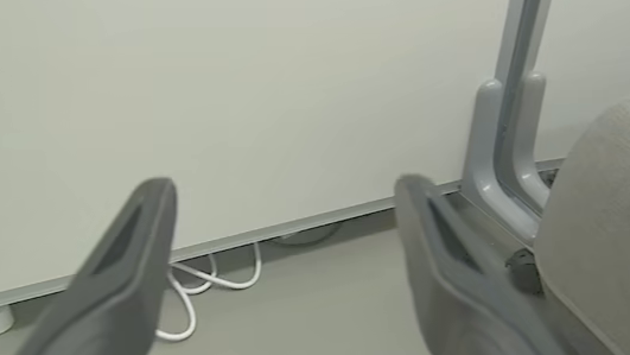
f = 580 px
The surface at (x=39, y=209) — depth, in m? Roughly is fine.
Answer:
around 0.65 m
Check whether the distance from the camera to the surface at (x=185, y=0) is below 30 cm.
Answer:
no
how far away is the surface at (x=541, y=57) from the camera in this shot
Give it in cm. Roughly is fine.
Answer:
around 83 cm
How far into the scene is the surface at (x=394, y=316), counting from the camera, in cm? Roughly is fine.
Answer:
around 77 cm
